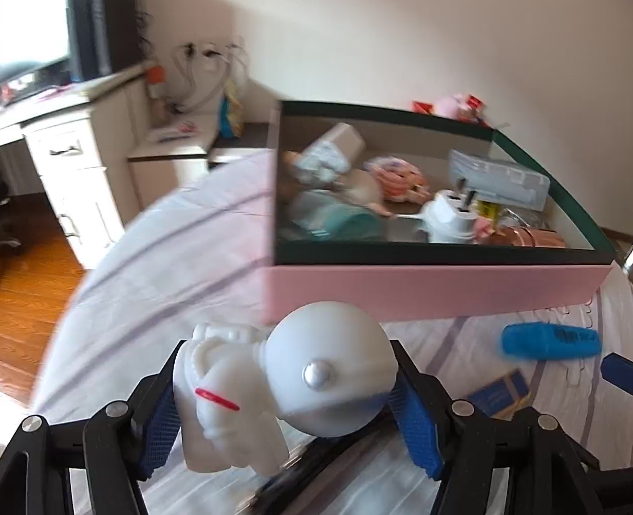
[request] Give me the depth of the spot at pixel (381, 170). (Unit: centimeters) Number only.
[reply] 26.8
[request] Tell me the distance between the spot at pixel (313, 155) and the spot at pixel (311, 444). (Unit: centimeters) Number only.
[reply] 16.6
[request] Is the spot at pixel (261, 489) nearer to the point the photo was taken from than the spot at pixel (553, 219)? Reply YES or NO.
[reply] YES
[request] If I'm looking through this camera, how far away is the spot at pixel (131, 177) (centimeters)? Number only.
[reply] 96.6
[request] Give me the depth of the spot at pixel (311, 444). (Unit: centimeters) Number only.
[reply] 11.8
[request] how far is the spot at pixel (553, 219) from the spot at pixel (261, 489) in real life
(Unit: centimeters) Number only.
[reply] 32.8
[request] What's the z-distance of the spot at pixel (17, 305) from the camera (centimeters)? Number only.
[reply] 87.2
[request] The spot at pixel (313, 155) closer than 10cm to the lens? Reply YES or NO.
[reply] NO
